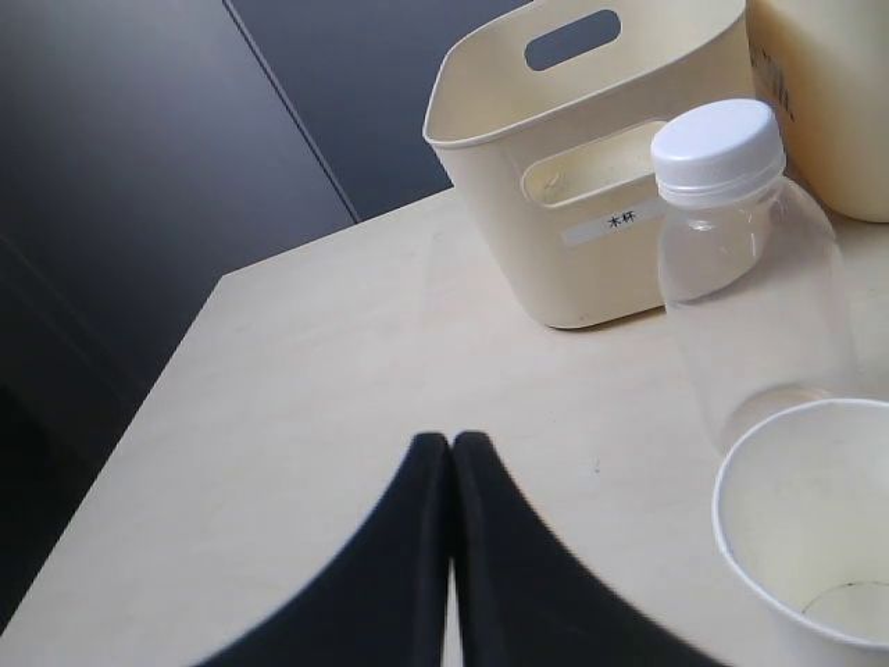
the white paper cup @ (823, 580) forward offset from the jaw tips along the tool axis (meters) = 0.091
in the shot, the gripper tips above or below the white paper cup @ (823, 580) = above
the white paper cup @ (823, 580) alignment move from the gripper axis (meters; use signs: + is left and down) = [-0.131, 0.103]
